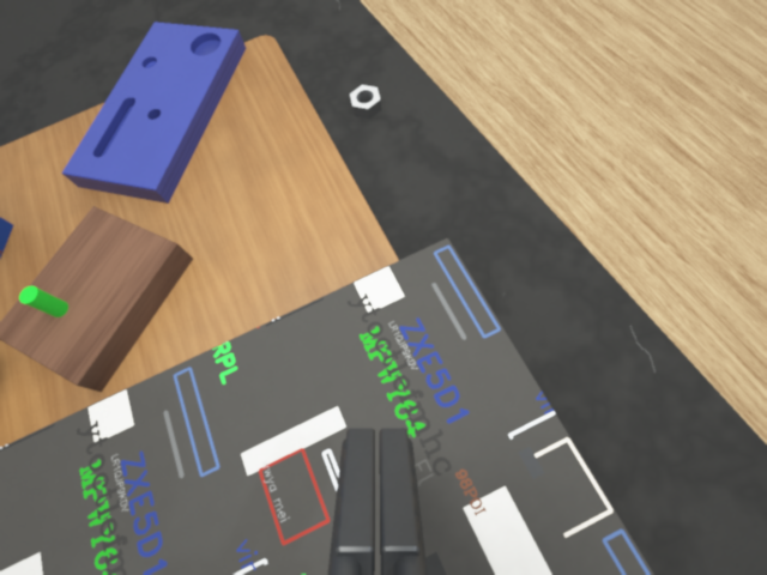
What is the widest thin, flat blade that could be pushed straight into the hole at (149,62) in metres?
0.010
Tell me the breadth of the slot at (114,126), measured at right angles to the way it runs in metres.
0.008
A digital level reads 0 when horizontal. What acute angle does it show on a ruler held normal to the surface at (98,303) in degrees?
90
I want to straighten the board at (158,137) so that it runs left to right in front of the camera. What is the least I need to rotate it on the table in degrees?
75
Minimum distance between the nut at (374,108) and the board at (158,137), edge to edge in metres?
0.082
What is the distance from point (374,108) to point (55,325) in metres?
0.196
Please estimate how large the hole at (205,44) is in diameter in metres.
0.020
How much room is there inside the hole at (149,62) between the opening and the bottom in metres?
0.004
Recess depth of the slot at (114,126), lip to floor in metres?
0.006
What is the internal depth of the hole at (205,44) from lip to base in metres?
0.005
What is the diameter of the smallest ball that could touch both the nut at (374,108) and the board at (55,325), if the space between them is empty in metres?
0.122
